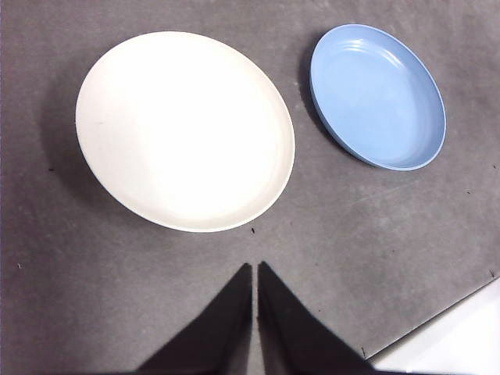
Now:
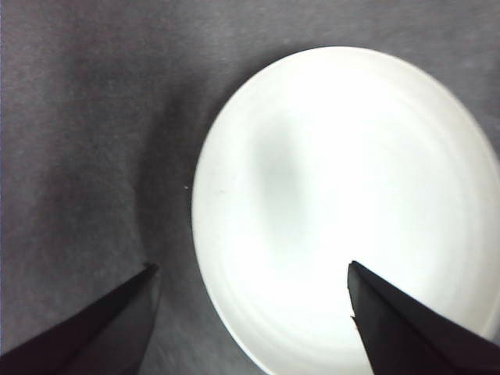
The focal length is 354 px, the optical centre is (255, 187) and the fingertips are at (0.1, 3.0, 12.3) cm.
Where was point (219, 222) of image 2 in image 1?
[101, 142]
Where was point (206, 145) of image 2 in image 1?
[84, 90]
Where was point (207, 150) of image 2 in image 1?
[85, 93]
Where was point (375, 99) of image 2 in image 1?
[205, 65]
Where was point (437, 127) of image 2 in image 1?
[251, 81]
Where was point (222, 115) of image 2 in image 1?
[93, 71]
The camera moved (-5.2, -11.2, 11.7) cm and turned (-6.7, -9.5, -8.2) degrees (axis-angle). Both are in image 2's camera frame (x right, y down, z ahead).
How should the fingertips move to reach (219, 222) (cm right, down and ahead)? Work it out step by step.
Match in image 1: (101, 142)
Lens distortion: small
Corrected for the turn = (101, 142) rotated by (6.7, 9.5, 8.2) degrees = (174, 86)
Shift in y = 86 − 222 = -136 px
Pixels from centre = 86 − 187 = -101 px
Depth = (focal length × move down − pixels from centre × move ahead) ÷ shift = (354 × (-11.2) − (-101) × 11.7) ÷ (-136) = (-3964.8 − (-1181.7)) ÷ (-136) = -2783.1 ÷ (-136) = 20.5 cm
Right of the camera = (x − centre x) × depth ÷ focal length = (219 − 255) × 20.5 ÷ 354 = -2.1 cm
Down from the camera = (y − centre y) × depth ÷ focal length = (222 − 187) × 20.5 ÷ 354 = 2.0 cm
From the fingertips = (right, down, depth) − fingertips = (-2.1, 2.0, 20.5) − (0.1, 3.0, 12.3) = (-2.2, -1.0, 8.2) cm
If I closed now, would that point be between the fingertips? no
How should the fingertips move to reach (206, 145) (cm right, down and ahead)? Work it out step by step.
Match in image 1: (84, 90)
Lens distortion: small
Corrected for the turn = (84, 90) rotated by (6.7, 9.5, 8.2) degrees = (164, 32)
Shift in y = 32 − 145 = -113 px
Pixels from centre = 32 − 187 = -155 px
Depth = (focal length × move down − pixels from centre × move ahead) ÷ shift = (354 × (-11.2) − (-155) × 11.7) ÷ (-113) = (-3964.8 − (-1813.5)) ÷ (-113) = -2151.3 ÷ (-113) = 19.0 cm
Right of the camera = (x − centre x) × depth ÷ focal length = (206 − 255) × 19.0 ÷ 354 = -2.6 cm
Down from the camera = (y − centre y) × depth ÷ focal length = (145 − 187) × 19.0 ÷ 354 = -2.3 cm
From the fingertips = (right, down, depth) − fingertips = (-2.6, -2.3, 19.0) − (0.1, 3.0, 12.3) = (-2.7, -5.3, 6.7) cm
If I closed now, would that point be between the fingertips? no
